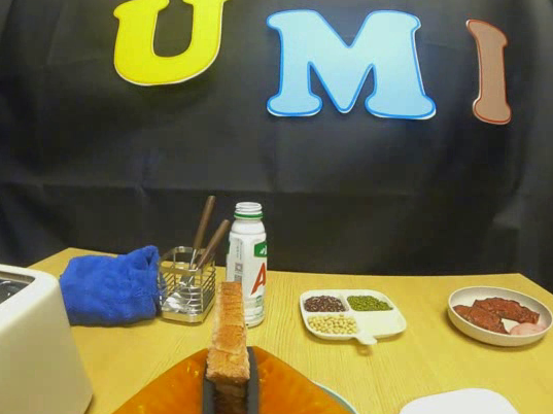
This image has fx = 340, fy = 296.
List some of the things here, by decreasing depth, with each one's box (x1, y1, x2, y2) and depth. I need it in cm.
- blue letter M: [267, 10, 436, 119], 58.5 cm
- brown letter I: [466, 20, 511, 125], 58.2 cm
- metal wire basket: [158, 246, 216, 323], 49.9 cm
- white bottle: [227, 202, 268, 327], 45.7 cm
- blue cloth: [59, 245, 159, 325], 45.4 cm
- white divided plate: [299, 289, 407, 345], 45.3 cm

